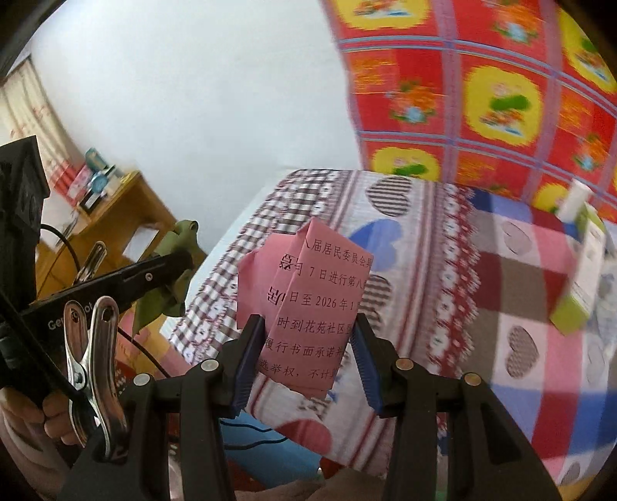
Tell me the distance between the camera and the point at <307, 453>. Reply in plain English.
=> The point at <307, 453> is at a depth of 0.73 m.
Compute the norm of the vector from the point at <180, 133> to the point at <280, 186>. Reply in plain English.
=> The direct distance between the point at <180, 133> and the point at <280, 186> works out to 0.38 m.
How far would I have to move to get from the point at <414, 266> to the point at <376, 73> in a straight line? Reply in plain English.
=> The Euclidean distance from the point at <414, 266> to the point at <376, 73> measures 0.25 m.
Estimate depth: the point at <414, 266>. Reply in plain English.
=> The z-distance from the camera to the point at <414, 266> is 0.25 m.
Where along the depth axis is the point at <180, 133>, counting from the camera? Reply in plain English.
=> In camera coordinates, the point at <180, 133> has a depth of 0.51 m.
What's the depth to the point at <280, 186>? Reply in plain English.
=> Relative to the camera, the point at <280, 186> sits at a depth of 0.41 m.
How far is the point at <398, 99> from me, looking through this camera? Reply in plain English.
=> From the viewpoint of this photo, the point at <398, 99> is 0.24 m away.
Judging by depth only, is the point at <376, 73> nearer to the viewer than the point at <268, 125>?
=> yes
